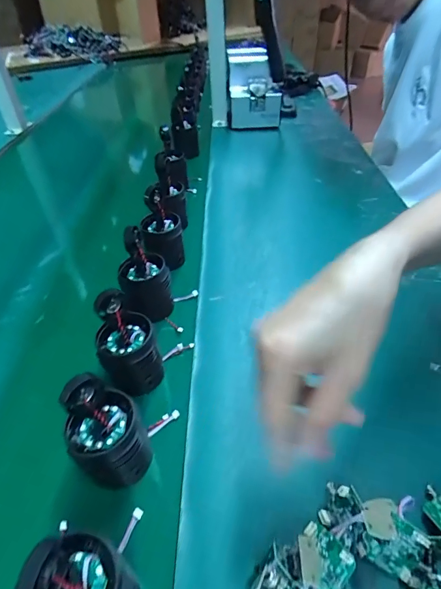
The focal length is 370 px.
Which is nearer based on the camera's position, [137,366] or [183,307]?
[137,366]

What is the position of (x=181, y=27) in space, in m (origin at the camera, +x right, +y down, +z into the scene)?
(-0.240, -1.630, 2.261)

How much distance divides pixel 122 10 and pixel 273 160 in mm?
2144

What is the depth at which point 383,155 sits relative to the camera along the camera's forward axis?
0.847 m

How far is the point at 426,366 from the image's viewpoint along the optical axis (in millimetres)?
377

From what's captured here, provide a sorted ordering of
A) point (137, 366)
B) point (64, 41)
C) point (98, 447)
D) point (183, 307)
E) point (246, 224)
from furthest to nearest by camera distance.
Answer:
point (64, 41) > point (246, 224) > point (183, 307) > point (137, 366) > point (98, 447)

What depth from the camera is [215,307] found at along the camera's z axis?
452mm

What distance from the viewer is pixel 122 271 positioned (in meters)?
0.435

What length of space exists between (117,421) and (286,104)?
1004mm

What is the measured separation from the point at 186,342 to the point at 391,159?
70.5 centimetres

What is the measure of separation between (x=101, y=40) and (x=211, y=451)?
2080 millimetres

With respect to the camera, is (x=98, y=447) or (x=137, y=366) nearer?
(x=98, y=447)

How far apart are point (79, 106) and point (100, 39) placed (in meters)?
0.628

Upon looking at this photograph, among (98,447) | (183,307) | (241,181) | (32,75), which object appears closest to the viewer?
(98,447)

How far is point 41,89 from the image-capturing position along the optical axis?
1507mm

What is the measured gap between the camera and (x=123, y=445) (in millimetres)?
279

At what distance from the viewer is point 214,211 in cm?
60.6

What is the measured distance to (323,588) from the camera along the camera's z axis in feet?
0.747

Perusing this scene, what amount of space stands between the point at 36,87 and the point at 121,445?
5.563ft

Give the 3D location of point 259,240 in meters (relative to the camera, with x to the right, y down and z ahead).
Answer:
(0.059, -0.081, 0.550)

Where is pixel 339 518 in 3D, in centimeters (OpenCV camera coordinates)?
(8.6, 16.2, 26.2)

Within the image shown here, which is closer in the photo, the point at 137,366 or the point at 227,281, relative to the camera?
the point at 137,366

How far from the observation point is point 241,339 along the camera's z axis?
16.83 inches
